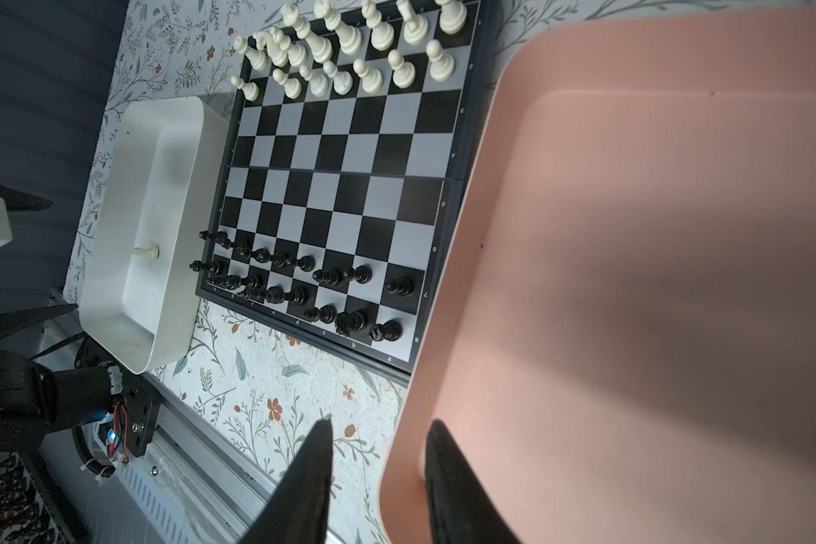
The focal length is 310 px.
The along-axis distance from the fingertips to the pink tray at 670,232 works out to 3.2 in.
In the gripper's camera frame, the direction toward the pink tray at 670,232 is up.
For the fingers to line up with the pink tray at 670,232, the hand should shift 5.8 in to the right.
